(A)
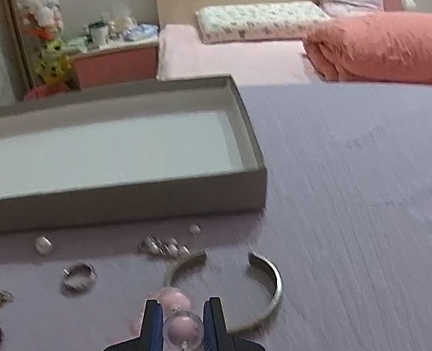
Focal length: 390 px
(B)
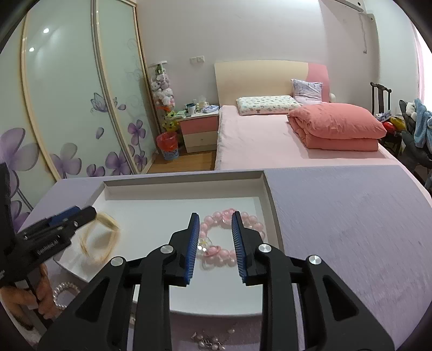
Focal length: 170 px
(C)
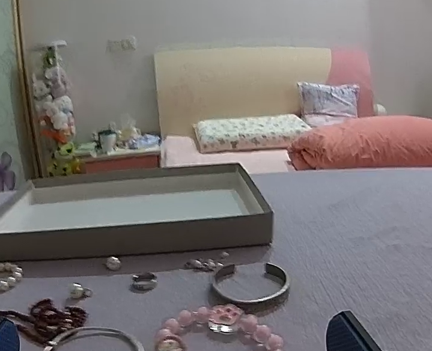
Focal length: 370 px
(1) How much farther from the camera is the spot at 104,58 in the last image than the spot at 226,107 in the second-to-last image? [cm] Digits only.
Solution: 38.0
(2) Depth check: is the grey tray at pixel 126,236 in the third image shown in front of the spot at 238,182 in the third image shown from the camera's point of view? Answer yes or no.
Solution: Yes.
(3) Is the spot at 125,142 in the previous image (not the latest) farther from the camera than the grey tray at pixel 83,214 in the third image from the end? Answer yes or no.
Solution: Yes.
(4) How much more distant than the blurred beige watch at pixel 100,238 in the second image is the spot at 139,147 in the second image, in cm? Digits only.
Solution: 150.5
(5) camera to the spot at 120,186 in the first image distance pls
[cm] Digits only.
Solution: 25.8
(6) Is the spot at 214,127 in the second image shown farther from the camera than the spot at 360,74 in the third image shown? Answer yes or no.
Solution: No.
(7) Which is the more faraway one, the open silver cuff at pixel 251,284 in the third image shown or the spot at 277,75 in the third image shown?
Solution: spot at 277,75 in the third image shown
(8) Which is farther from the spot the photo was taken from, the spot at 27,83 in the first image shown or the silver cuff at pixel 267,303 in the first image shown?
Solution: spot at 27,83 in the first image shown
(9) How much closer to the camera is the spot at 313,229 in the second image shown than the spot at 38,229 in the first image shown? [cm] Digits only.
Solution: 8.2
